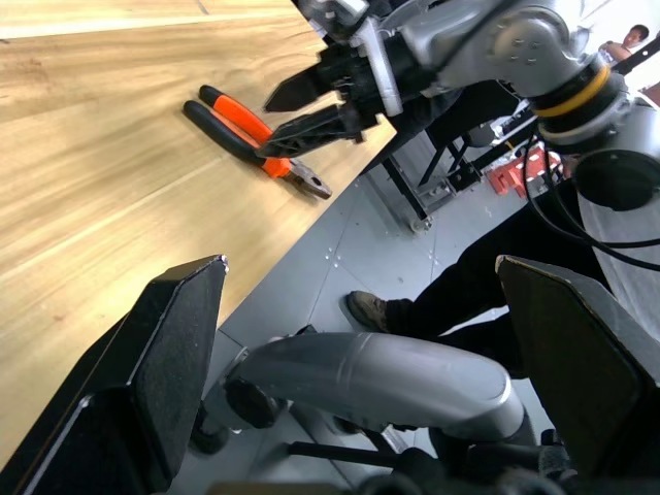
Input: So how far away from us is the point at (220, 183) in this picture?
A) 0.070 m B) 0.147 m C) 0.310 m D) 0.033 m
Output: C
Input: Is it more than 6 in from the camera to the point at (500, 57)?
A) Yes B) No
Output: A
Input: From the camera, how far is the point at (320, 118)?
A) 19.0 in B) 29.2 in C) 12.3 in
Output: C
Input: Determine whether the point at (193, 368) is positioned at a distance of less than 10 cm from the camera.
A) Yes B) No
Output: A
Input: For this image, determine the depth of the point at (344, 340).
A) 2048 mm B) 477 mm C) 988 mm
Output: B
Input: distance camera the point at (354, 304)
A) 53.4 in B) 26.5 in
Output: A
